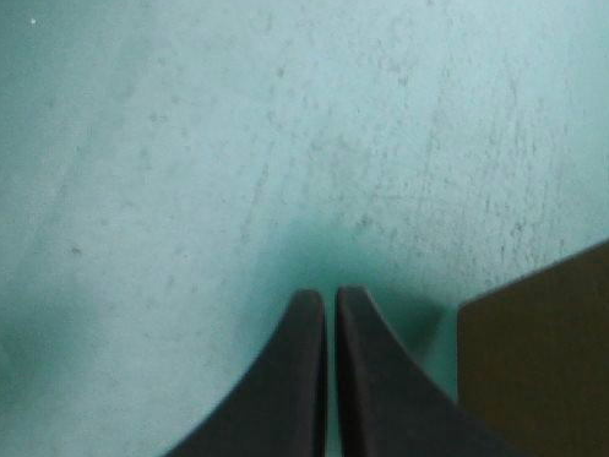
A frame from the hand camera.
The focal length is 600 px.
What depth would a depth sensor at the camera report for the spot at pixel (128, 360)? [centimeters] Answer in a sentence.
Its depth is about 22.0 centimeters.

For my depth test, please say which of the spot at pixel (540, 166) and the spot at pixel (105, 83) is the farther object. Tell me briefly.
The spot at pixel (540, 166), by depth.

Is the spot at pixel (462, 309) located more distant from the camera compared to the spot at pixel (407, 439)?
Yep.

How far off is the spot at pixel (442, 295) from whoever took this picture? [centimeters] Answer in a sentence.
The spot at pixel (442, 295) sits about 30.5 centimeters away.

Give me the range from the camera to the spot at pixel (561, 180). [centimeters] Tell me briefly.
Somewhere near 36.9 centimeters.

